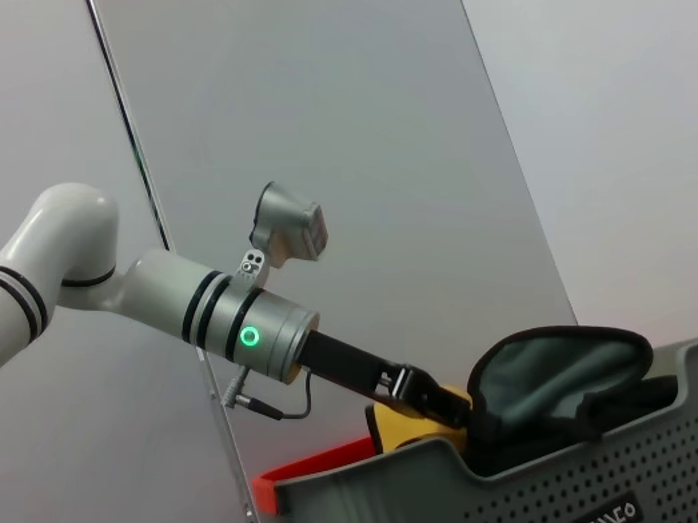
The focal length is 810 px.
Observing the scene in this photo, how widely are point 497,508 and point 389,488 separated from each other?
0.07 m

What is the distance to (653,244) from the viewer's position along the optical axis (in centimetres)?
75.2

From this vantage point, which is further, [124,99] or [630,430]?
[124,99]

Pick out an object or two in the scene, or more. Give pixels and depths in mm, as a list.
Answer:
- towel (553, 370): 588 mm
- light-grey perforated storage box (557, 519): 534 mm

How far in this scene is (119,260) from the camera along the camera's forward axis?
736mm

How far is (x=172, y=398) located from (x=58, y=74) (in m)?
0.32

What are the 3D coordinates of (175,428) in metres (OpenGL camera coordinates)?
(-0.154, -0.148, -0.717)

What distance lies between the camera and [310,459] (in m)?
0.74

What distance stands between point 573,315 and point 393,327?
0.21 metres

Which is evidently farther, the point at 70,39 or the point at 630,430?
the point at 70,39

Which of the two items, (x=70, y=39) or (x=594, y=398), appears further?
(x=70, y=39)

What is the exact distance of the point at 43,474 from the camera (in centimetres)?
67.7

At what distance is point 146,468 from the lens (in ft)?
2.30

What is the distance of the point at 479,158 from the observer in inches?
34.35

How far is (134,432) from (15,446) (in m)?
0.10

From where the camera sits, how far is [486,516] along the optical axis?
0.52 meters

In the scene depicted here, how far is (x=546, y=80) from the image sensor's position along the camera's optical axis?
2.659ft

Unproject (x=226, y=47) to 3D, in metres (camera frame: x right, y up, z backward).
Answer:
(-0.121, 0.212, -0.804)
